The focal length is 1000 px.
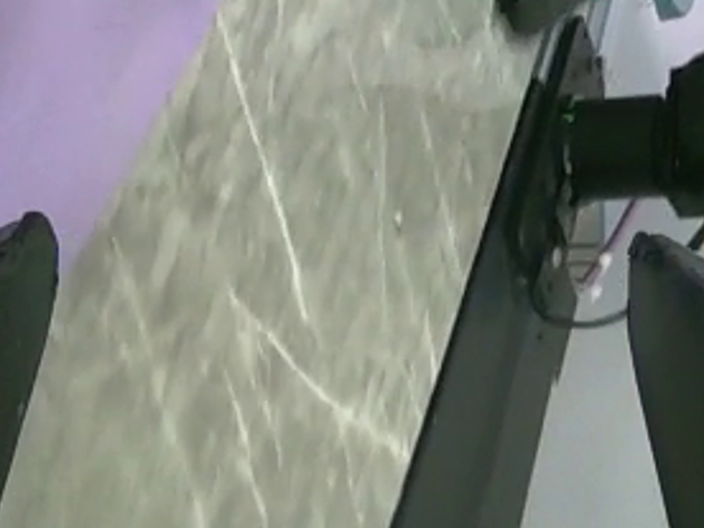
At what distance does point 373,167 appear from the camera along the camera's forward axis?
1.374 feet

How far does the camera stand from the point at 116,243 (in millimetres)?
288

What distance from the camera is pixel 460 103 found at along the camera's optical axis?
49.6 centimetres

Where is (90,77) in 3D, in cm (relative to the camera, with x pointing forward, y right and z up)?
(25.5, -6.7, 4.8)

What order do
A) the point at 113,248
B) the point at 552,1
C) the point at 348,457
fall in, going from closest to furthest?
the point at 552,1 < the point at 113,248 < the point at 348,457

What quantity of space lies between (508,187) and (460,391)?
12.2cm

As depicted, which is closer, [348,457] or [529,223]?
[348,457]

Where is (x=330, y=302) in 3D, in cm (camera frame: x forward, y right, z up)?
(38.8, -0.8, -1.4)

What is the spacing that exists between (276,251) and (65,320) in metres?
0.101

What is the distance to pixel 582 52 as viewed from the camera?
2.104ft

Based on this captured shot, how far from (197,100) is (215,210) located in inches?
1.42

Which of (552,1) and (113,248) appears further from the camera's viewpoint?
(113,248)

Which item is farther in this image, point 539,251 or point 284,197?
point 539,251

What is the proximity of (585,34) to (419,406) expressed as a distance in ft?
1.041

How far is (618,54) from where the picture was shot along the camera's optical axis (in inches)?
28.81

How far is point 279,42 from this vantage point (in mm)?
358

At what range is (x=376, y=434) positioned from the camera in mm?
417

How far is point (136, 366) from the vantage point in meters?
0.295

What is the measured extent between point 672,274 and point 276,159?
242mm

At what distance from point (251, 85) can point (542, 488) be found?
332 millimetres

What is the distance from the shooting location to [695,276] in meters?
0.123

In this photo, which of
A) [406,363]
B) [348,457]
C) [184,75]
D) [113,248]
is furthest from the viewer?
[406,363]

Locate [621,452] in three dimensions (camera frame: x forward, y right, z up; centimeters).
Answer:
(72.0, 19.0, -13.1)
